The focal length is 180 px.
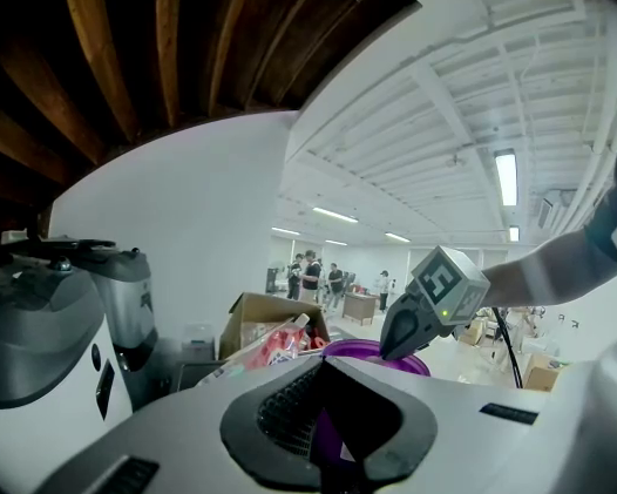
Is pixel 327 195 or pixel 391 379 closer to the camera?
pixel 391 379

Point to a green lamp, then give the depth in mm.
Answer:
(445,312), 168 mm

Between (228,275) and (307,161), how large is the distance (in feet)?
5.874

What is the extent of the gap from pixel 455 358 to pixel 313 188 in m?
4.021

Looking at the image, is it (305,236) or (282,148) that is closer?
(282,148)

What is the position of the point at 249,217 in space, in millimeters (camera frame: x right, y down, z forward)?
(-452, -228, 1335)

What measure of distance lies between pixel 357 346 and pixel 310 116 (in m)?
1.709

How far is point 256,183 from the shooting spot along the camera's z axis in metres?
1.364

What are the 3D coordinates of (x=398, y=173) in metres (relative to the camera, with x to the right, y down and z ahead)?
(1.269, -1.096, 2.319)

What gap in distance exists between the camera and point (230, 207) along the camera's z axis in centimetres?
125.3

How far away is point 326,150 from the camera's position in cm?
220.0

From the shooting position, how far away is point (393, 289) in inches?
190.78

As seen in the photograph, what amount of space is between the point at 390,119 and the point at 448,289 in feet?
6.332

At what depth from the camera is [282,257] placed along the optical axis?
5178mm

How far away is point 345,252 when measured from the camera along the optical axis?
17.478ft

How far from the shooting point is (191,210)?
1105 mm

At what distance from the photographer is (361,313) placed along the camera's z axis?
404.1 centimetres

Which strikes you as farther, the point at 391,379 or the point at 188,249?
the point at 188,249
